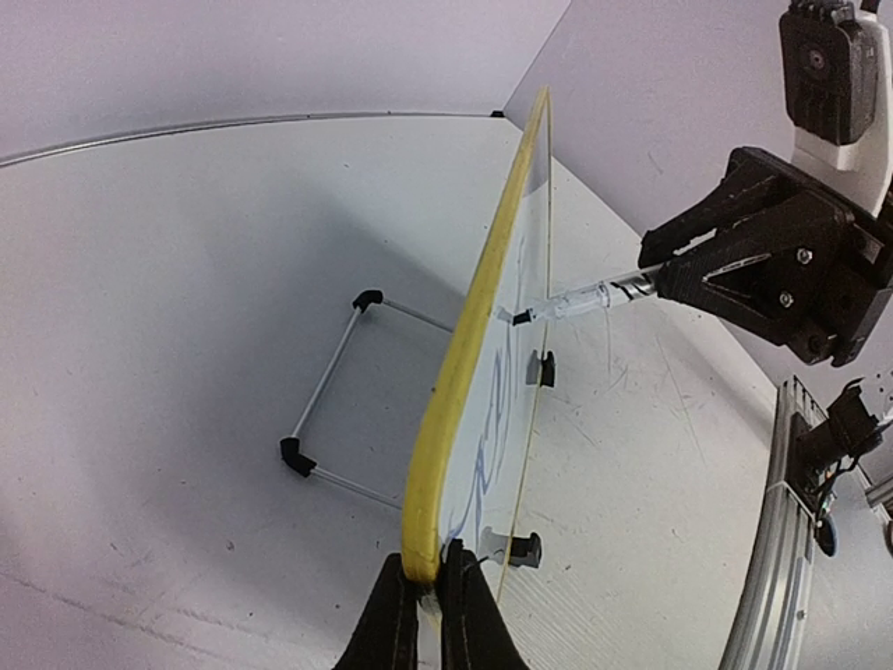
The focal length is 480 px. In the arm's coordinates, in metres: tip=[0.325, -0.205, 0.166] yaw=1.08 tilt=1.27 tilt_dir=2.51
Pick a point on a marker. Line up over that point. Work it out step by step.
Marker: at (616, 292)
Where the gripper would land: (298, 639)
Offset right in the image ≈ 0.061 m
Offset up in the image ≈ 0.096 m
Image right, in the arm's axes = (cos(yaw), sin(yaw)) = (cos(1.08), sin(1.08)) = (0.471, 0.882)
Image up, in the arm's axes = (-sin(yaw), cos(yaw)) = (-0.882, 0.471)
Move = offset right × image right + offset up × image up = 0.061 × (0.471, 0.882) + 0.096 × (-0.882, 0.471) = (-0.056, 0.099) m
Target = tip + move = (0.325, -0.205) + (-0.056, 0.099) = (0.269, -0.106) m
Distance to move = √((-0.056)² + 0.099²) = 0.114 m
Lined up already (within 0.02 m)? 0.114 ≥ 0.02, so no
